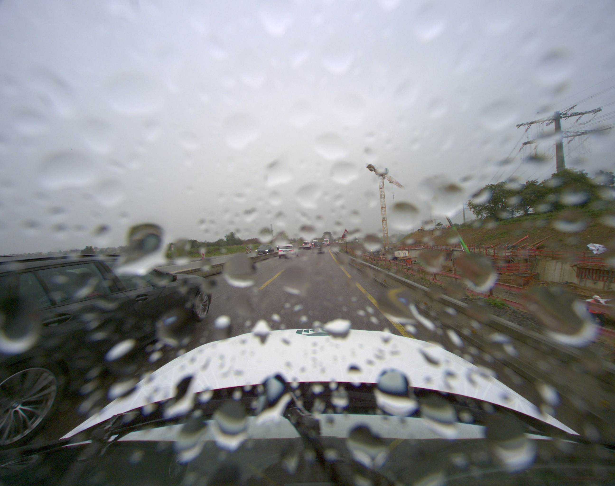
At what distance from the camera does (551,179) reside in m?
67.3

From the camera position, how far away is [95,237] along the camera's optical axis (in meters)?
13.9

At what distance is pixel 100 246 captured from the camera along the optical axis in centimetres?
1398

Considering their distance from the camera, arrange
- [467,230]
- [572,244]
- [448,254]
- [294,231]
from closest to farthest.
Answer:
[294,231] → [572,244] → [448,254] → [467,230]

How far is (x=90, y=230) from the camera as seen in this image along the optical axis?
1381 centimetres

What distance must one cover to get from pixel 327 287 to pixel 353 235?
19.6m

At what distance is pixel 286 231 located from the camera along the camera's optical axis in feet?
75.1

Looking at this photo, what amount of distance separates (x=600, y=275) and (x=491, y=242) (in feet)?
84.3

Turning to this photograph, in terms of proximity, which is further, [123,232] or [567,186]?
[567,186]

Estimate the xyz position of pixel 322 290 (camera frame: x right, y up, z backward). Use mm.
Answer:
(356, -1532, -7382)

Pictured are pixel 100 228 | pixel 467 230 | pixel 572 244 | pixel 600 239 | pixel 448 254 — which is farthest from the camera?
pixel 467 230

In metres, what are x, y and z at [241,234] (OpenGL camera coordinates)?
(-12.03, 1.20, -39.51)

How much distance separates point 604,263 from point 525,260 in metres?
11.4

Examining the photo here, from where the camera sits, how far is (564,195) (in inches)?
2482

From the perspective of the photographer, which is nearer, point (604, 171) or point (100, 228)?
point (100, 228)

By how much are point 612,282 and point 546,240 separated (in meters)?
15.1

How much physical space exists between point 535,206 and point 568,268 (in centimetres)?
4322

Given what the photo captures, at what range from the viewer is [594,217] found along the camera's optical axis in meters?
34.4

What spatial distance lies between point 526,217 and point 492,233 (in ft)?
22.8

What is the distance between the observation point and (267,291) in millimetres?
7206

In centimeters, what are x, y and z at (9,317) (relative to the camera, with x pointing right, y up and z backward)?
(-254, -63, -193)

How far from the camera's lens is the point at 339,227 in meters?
27.1

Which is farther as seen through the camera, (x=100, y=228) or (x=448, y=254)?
(x=448, y=254)
